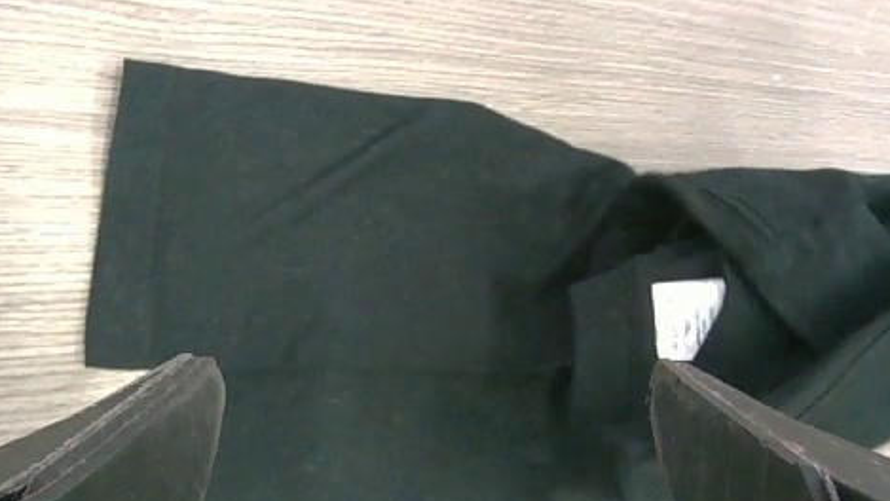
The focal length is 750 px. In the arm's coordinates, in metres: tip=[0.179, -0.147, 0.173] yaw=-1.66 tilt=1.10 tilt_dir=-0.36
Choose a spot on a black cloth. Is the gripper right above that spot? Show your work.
Black cloth: at (414, 279)
Spot straight below the gripper: (241, 390)
Gap right in the picture ≈ 0.074 m
Gap up in the picture ≈ 0.049 m
Picture right, in the arm's axes = (cos(yaw), sin(yaw)) = (cos(-1.66), sin(-1.66)) = (-0.089, -0.996)
Picture up, in the arm's axes = (-sin(yaw), cos(yaw)) = (0.996, -0.089)
Move = gap right × picture right + gap up × picture up = 0.074 × (-0.089, -0.996) + 0.049 × (0.996, -0.089) = (0.042, -0.078) m
Target = tip + move = (0.179, -0.147) + (0.042, -0.078) = (0.221, -0.225) m
Distance to move = √(0.042² + (-0.078)²) = 0.089 m
Lined up (within 0.02 m)? 0.089 ≥ 0.02, so no
